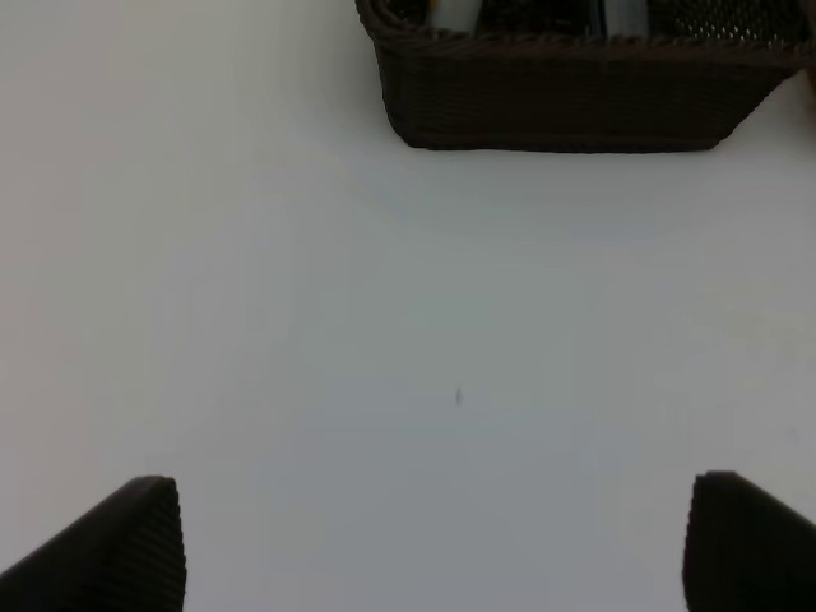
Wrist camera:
the dark brown basket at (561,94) L/R of the fingertips = right
the dark brown basket depth along approach from the jaw tips (millimetres) = 388
